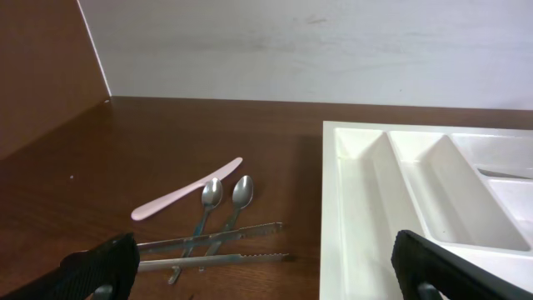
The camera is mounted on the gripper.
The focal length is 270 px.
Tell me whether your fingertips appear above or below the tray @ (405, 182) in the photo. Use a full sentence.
The fingertips appear below the tray @ (405, 182) in the photo.

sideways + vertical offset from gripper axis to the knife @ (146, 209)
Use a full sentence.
The sideways and vertical offset from the gripper's axis to the knife @ (146, 209) is 15.5 cm to the left and 14.8 cm down.

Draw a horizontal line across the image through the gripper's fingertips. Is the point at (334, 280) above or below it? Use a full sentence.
In the image, the point at (334, 280) is below the gripper's fingertips.

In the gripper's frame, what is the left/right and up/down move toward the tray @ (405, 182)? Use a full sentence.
Aligning the claw with the tray @ (405, 182) in gripper coordinates takes 15.5 cm to the right and 9.3 cm down.

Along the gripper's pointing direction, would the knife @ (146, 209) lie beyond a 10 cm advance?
Yes

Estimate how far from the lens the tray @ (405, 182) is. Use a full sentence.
The range from the camera to the tray @ (405, 182) is 30.1 cm.

